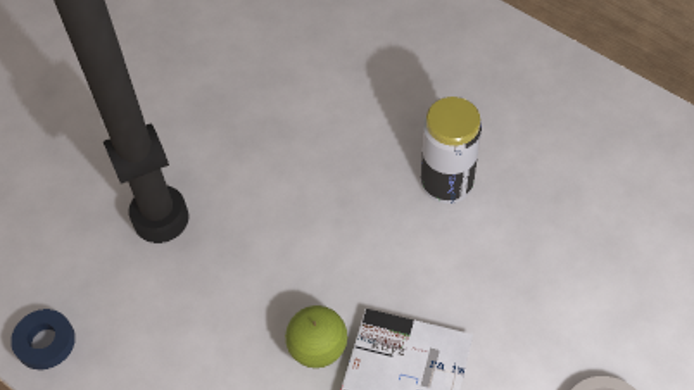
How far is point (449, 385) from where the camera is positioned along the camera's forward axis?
44.97 inches

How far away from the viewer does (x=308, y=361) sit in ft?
3.744

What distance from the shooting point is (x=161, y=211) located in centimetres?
123.7

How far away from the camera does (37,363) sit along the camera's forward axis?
3.862 feet

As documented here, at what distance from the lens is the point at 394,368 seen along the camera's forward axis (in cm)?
115.5

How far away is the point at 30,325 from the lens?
120.2cm

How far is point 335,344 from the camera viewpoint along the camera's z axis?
1138 mm

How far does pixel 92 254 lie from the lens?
126.9 cm

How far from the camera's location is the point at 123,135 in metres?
1.070
